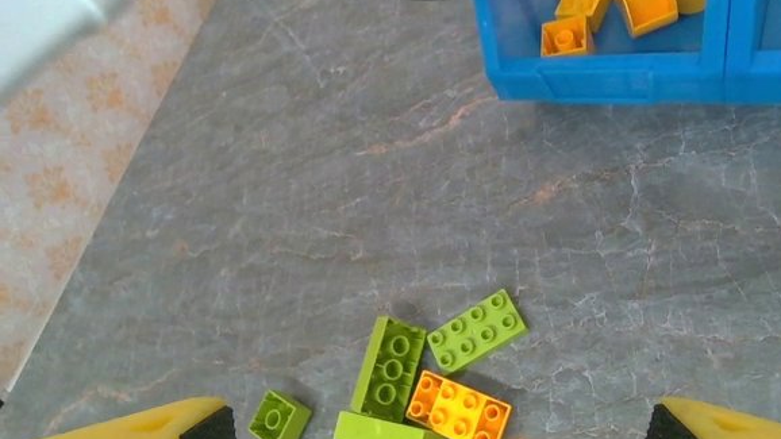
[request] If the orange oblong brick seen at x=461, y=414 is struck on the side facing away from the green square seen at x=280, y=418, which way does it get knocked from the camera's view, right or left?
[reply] left
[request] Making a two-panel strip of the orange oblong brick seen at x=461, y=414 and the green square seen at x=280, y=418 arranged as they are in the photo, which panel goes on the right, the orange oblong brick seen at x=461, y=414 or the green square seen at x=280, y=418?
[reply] the orange oblong brick
